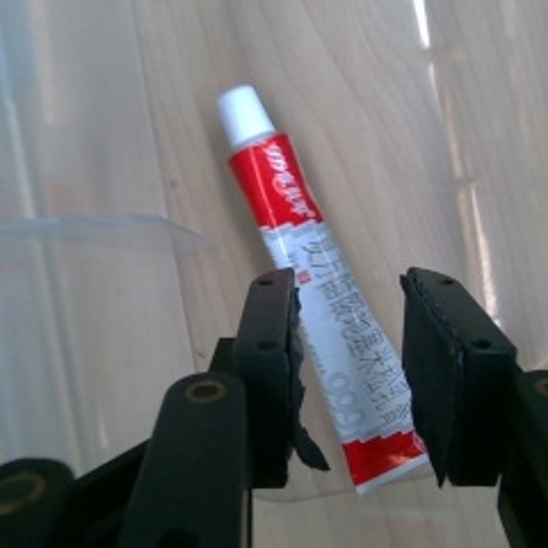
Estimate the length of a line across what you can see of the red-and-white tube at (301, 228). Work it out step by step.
Real span ~ 13.1 cm
Edge pixels: (246, 85), (397, 477)
Span in pixels = sqrt((397 - 246)**2 + (477 - 85)**2) = 420 px
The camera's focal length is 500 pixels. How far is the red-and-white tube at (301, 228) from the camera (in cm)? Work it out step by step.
Depth = focal length * real span / span in pixels = 500 * 13.1 / 420 = 15.6 cm
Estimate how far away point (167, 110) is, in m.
0.166
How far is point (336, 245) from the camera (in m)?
0.153
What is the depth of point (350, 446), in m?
0.157
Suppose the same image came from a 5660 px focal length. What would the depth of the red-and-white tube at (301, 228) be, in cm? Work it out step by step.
Depth = focal length * real span / span in pixels = 5660 * 13.1 / 420 = 176.5 cm
